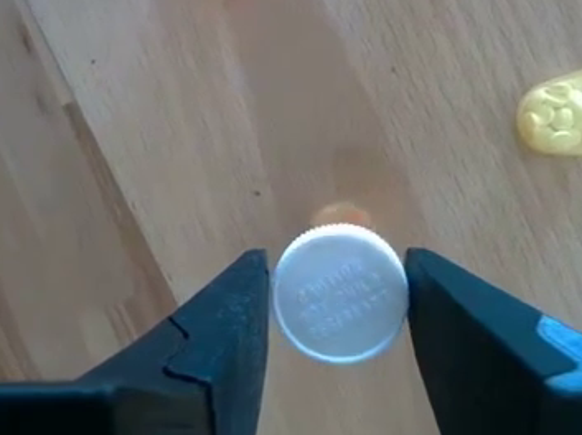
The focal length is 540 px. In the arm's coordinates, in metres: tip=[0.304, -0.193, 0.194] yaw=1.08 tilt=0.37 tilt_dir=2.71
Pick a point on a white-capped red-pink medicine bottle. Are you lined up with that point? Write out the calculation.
White-capped red-pink medicine bottle: pixel (337, 295)
Spot straight below the gripper: (345, 269)
Error right in the image ≈ -0.003 m
Error up in the image ≈ -0.004 m
Image right, in the arm's axes = (cos(yaw), sin(yaw)) = (cos(1.08), sin(1.08)) = (0.471, 0.882)
Image up, in the arm's axes = (-sin(yaw), cos(yaw)) = (-0.882, 0.471)
Move = error right × image right + error up × image up = -0.003 × (0.471, 0.882) + (-0.004) × (-0.882, 0.471) = (0.002, -0.005) m
Target = tip + move = (0.304, -0.193) + (0.002, -0.005) = (0.306, -0.198) m
Length of the move = √(0.002² + (-0.005)²) = 0.005 m
Lined up (within 0.02 m)? 0.005 < 0.02, so yes
